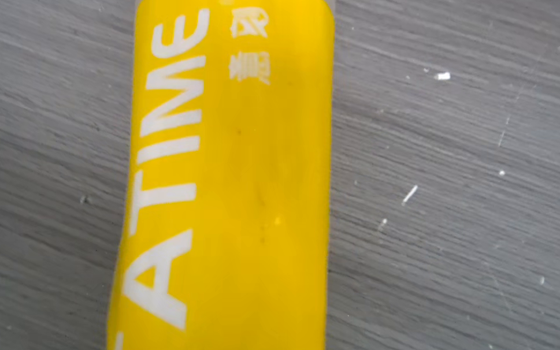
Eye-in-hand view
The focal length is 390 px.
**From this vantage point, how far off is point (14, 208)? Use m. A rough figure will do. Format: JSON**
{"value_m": 0.13}

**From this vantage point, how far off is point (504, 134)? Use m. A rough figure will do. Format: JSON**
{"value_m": 0.19}

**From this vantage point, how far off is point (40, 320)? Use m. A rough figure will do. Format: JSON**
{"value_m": 0.12}

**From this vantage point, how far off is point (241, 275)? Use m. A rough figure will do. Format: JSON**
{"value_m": 0.07}

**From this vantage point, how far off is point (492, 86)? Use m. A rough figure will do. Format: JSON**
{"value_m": 0.20}

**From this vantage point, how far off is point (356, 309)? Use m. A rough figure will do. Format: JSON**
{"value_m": 0.15}

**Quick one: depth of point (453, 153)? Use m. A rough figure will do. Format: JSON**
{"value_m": 0.18}

